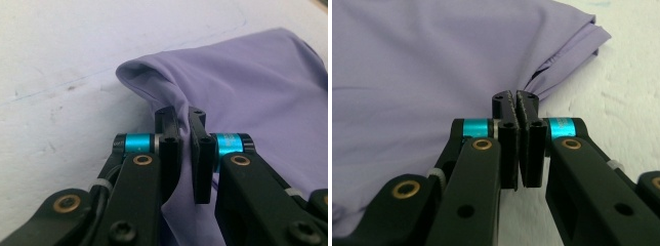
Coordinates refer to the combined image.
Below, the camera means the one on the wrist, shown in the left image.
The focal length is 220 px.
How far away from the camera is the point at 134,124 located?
0.445 ft

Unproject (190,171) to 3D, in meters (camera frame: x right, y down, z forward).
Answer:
(0.010, 0.019, 0.086)

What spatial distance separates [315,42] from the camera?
0.943 feet

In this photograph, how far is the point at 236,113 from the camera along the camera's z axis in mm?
166

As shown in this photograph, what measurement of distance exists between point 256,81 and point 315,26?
21.9cm

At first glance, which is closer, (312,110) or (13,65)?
(13,65)

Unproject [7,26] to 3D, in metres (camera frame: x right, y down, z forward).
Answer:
(-0.105, -0.065, 0.146)

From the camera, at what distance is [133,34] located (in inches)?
7.15

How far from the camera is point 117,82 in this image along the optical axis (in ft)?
0.49

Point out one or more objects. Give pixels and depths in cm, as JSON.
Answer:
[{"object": "cloth", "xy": [270, 92], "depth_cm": 18.8}]

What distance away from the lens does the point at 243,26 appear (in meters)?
0.25

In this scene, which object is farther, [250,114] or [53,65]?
[250,114]

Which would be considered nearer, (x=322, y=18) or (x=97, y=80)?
(x=97, y=80)

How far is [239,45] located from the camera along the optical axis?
0.21 m

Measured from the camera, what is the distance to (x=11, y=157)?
10.4 cm

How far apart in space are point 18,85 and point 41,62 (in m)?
0.02

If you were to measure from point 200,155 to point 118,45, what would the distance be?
12.5 cm

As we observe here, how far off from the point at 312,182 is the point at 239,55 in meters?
0.12
